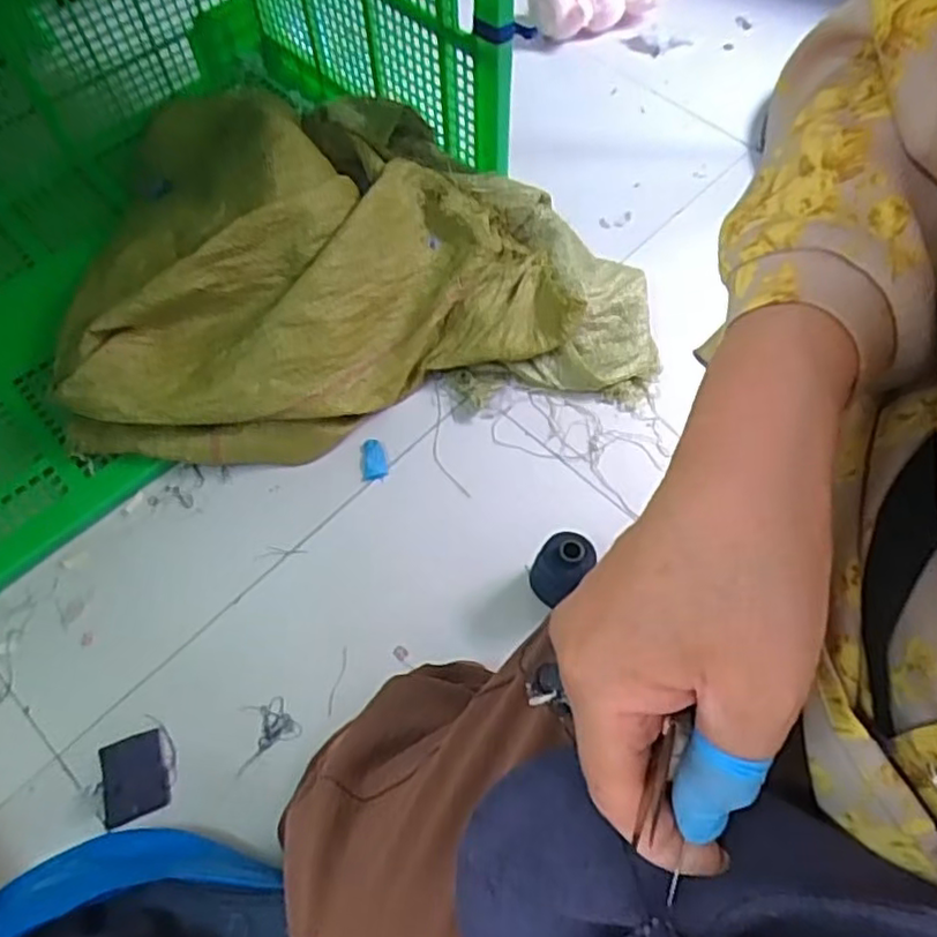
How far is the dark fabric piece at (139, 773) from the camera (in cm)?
72.6
